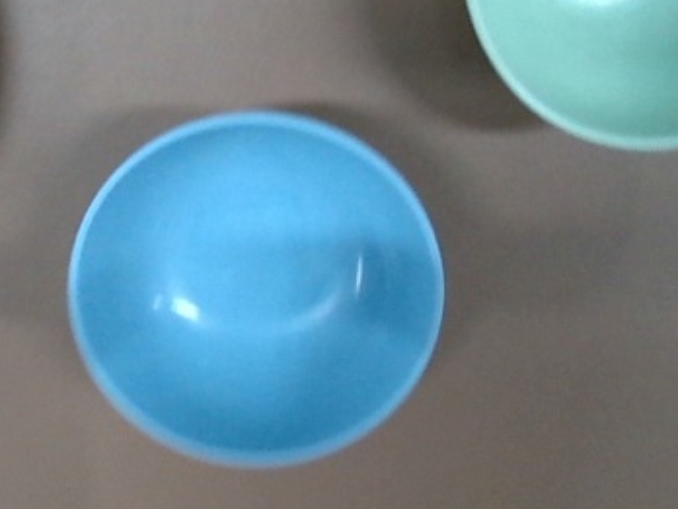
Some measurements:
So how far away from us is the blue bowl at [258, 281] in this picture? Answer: about 0.318 metres
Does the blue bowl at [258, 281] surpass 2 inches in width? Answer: yes
